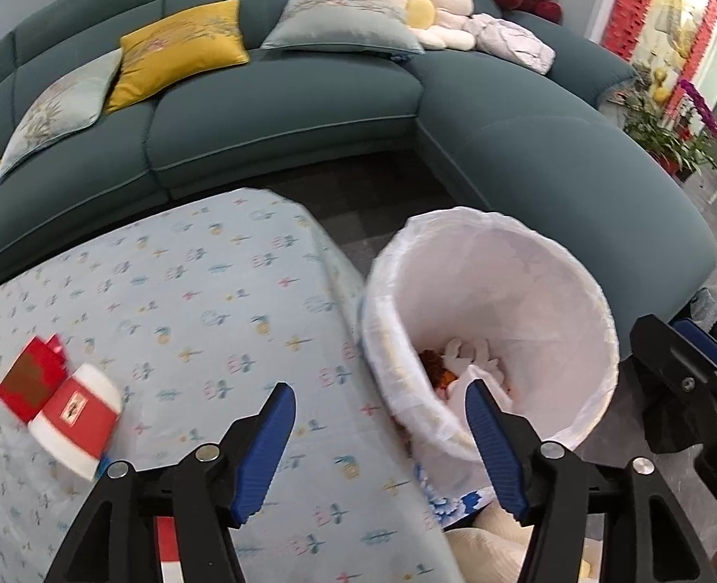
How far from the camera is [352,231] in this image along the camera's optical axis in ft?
3.057

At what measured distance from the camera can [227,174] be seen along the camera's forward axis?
74.0 cm

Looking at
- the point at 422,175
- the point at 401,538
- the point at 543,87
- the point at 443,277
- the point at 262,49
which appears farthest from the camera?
the point at 422,175

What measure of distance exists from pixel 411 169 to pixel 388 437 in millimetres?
1038

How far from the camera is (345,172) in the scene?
1062 mm

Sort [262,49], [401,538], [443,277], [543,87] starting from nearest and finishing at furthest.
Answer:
[401,538]
[443,277]
[262,49]
[543,87]

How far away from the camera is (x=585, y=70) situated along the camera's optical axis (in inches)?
33.46

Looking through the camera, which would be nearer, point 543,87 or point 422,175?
point 543,87

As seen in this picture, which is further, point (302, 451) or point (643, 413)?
point (643, 413)

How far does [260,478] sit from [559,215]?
56.7 centimetres

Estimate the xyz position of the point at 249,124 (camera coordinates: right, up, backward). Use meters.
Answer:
(-0.246, 0.369, -0.647)

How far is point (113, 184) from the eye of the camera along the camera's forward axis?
588 millimetres

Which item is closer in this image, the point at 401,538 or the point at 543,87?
the point at 401,538

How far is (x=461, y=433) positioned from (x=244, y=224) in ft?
0.953

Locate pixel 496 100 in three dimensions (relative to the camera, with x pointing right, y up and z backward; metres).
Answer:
(0.326, 0.465, -0.661)

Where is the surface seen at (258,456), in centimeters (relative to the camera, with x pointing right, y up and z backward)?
(-2.8, -4.4, -8.0)

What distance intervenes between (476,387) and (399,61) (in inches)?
39.40

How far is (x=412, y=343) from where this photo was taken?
0.451 meters

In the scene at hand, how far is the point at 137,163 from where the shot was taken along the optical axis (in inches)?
23.47

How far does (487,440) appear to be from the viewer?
0.089 m

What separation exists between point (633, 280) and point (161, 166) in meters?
0.956

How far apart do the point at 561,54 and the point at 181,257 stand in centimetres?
147.3

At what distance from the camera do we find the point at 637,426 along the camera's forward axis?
0.632 m
